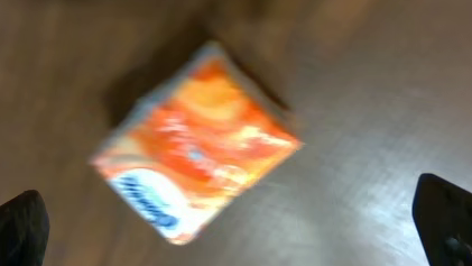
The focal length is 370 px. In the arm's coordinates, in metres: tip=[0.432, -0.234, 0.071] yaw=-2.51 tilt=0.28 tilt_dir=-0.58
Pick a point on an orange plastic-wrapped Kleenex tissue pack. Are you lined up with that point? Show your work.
Orange plastic-wrapped Kleenex tissue pack: at (203, 138)
Going straight down, the gripper lands at: (234, 148)
Error right in the picture ≈ -0.012 m
Error up in the picture ≈ 0.004 m
Picture right, in the arm's axes = (cos(yaw), sin(yaw)) = (cos(-2.51), sin(-2.51)) = (-0.807, -0.590)
Picture up, in the arm's axes = (-sin(yaw), cos(yaw)) = (0.590, -0.807)
Move = error right · picture right + error up · picture up = -0.012 · (-0.807, -0.590) + 0.004 · (0.590, -0.807) = (0.012, 0.004) m
New position = tip + move = (0.432, -0.234) + (0.012, 0.004) = (0.444, -0.230) m
Length of the move = √(0.012² + 0.004²) = 0.013 m
Lined up (within 0.02 m)? 0.013 < 0.02, so yes
